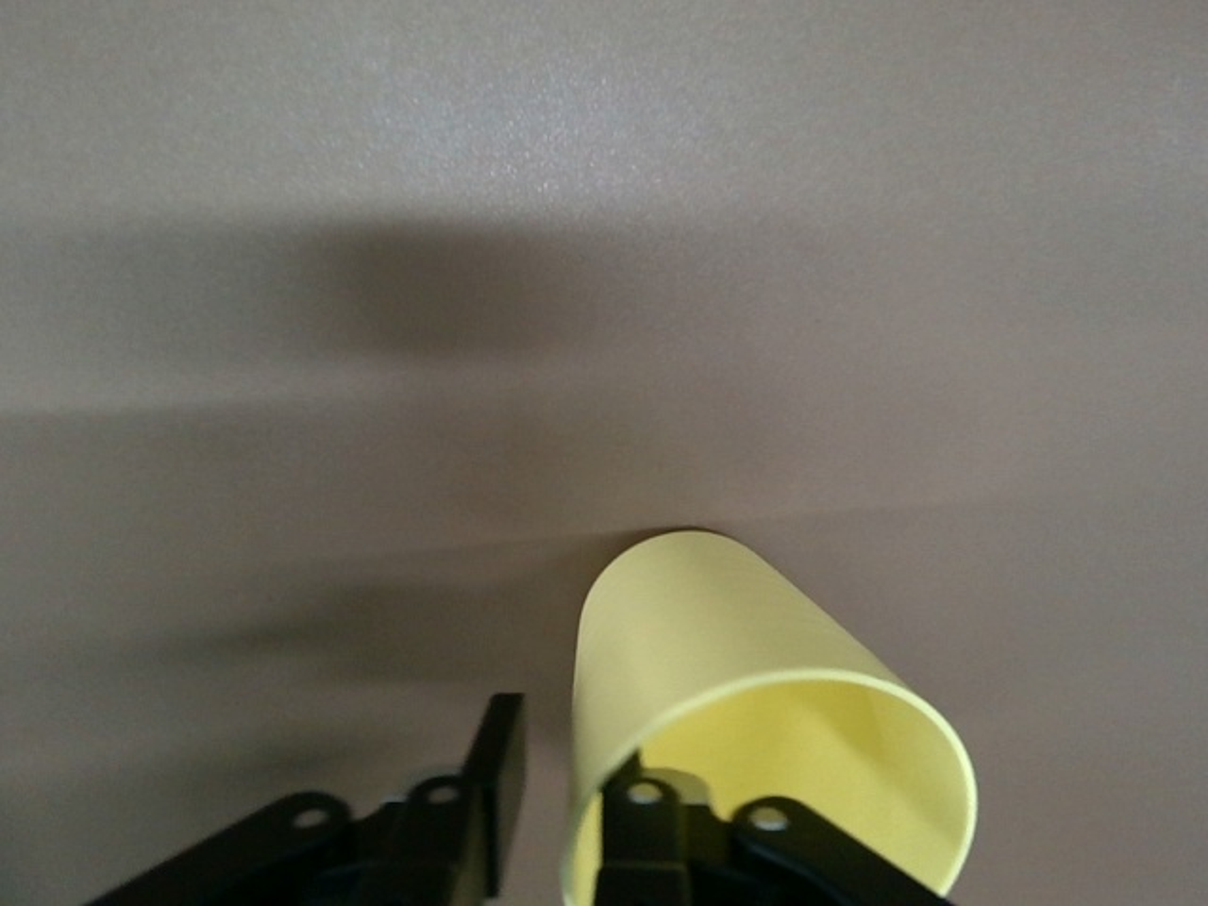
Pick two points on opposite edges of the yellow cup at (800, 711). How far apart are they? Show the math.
True size ≈ 6.9 cm
Opposite edges: (572, 720), (930, 707)
Apparent size = sqrt((930 - 572)^2 + (720 - 707)^2) = 358 px
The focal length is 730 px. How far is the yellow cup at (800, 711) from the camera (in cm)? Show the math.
Distance from the camera = focal length * true size / apparent size = 730 * 6.9 / 358 = 14.1 cm
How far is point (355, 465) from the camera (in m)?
0.183
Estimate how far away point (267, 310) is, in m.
0.167
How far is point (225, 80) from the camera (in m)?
0.150
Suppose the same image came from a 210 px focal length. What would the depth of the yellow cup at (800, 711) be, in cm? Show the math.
Distance from the camera = focal length * true size / apparent size = 210 * 6.9 / 358 = 4.0 cm
